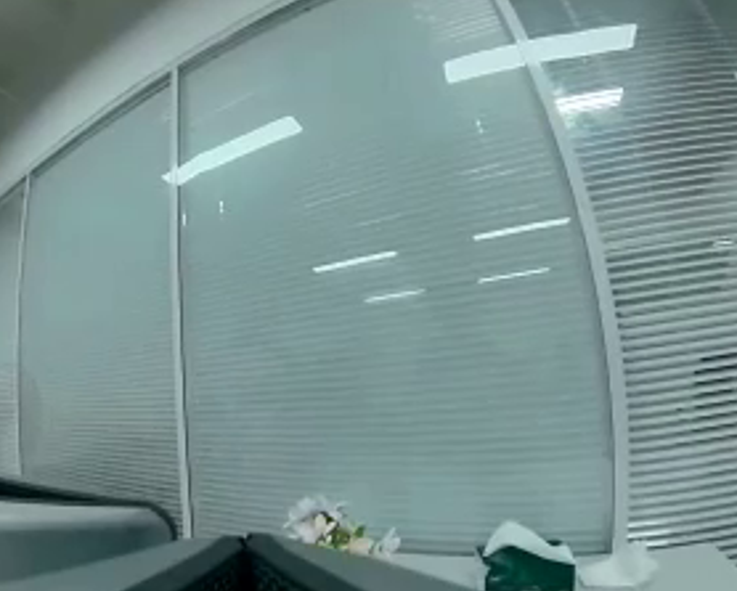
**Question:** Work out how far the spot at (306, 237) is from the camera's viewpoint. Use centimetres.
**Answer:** 100.5

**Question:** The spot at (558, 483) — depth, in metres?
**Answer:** 0.758

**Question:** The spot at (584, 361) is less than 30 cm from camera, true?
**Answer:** no

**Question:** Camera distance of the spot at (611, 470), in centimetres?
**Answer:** 73.5

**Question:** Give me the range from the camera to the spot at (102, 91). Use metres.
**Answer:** 1.390

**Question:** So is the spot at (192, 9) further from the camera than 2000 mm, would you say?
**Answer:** no

